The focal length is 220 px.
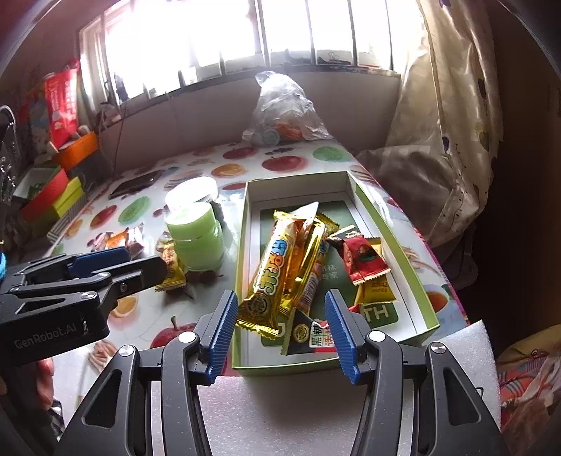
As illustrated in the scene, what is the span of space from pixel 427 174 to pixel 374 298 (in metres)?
0.504

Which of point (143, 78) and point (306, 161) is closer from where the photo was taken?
point (306, 161)

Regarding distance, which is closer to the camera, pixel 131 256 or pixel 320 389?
pixel 320 389

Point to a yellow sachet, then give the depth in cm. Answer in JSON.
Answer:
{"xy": [375, 291], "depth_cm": 16.4}

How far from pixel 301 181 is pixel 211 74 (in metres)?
0.546

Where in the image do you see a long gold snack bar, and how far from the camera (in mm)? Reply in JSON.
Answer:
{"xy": [280, 270], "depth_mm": 167}

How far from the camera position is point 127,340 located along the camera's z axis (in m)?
0.168

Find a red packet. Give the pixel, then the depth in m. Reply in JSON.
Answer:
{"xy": [361, 259], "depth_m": 0.175}

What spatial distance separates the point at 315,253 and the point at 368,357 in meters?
0.130

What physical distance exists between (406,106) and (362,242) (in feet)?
2.026

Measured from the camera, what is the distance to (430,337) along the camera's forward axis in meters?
0.136

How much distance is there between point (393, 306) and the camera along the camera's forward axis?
0.167 metres

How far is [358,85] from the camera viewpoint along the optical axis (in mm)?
525

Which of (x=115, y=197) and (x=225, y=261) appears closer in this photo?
(x=225, y=261)

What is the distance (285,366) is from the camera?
0.117m

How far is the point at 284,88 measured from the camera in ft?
1.375

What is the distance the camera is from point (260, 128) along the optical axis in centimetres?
51.0

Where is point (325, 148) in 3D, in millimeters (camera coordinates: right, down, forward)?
(107, -210, 463)

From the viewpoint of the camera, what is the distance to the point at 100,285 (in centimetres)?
7.8

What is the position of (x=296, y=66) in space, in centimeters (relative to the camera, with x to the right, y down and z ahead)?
(5.1, -51.7, 49.6)

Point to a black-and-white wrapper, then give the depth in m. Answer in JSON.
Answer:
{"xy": [309, 336], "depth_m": 0.143}
